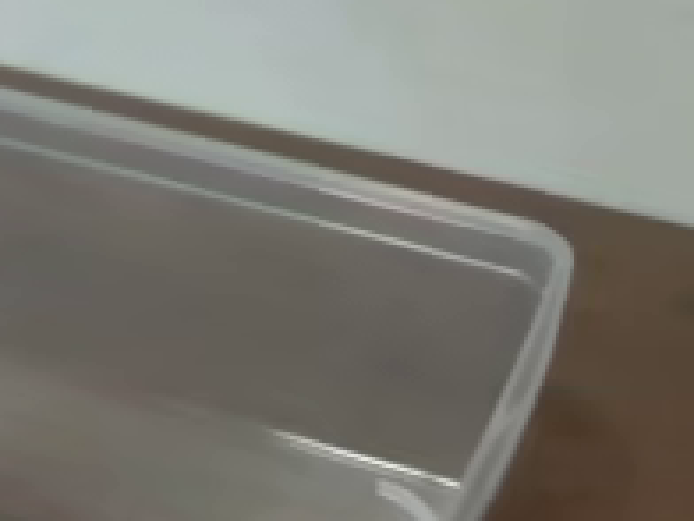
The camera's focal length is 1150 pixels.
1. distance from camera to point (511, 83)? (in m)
0.584
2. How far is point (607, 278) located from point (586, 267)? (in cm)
1.3
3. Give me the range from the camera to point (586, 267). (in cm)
54.3
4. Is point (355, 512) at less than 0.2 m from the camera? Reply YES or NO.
NO
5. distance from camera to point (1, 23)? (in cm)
67.2
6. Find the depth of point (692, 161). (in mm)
567
